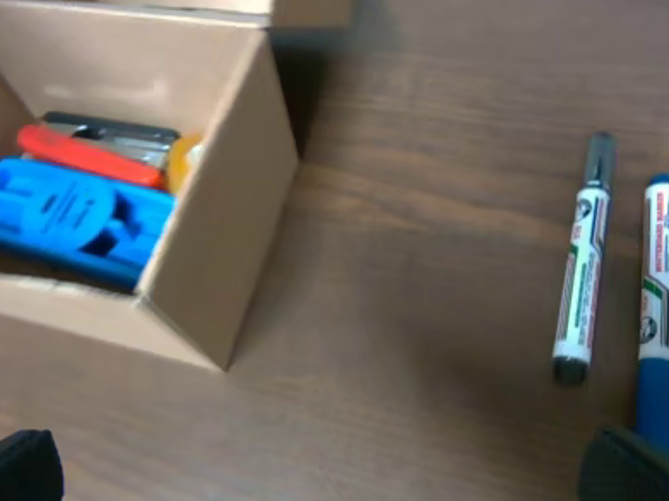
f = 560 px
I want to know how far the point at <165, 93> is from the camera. About 0.305 m
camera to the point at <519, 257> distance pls About 0.291 m
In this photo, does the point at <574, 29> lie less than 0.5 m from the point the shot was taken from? Yes
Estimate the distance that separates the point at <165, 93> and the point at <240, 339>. About 0.142 m
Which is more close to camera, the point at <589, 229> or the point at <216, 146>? The point at <216, 146>
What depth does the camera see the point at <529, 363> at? About 0.265 m
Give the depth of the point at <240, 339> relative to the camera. About 0.286 m
